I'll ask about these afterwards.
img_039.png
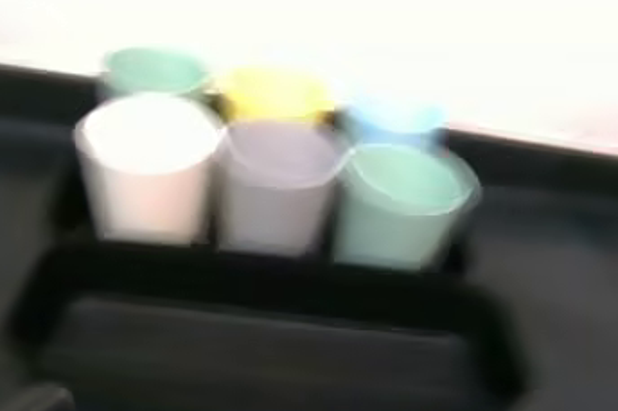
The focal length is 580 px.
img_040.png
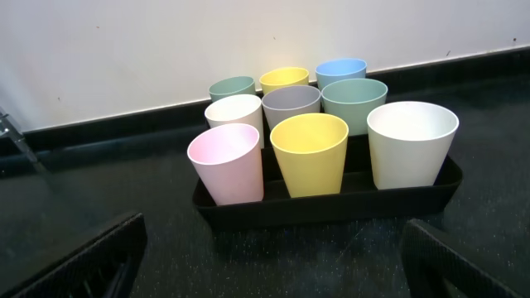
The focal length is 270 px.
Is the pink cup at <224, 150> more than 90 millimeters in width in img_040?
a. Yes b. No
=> b
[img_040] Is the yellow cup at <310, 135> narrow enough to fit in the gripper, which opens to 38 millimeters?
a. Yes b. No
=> b
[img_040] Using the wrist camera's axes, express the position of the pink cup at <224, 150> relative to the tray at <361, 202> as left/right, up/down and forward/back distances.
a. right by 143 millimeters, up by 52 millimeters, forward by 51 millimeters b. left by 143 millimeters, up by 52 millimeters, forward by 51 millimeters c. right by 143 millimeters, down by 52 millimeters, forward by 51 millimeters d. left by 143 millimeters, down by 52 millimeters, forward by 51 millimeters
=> b
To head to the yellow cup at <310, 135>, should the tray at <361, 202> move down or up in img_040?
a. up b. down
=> a
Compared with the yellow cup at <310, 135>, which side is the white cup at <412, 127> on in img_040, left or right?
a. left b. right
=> b
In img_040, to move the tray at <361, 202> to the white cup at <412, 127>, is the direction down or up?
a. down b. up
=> b
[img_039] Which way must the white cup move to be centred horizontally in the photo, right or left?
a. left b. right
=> b
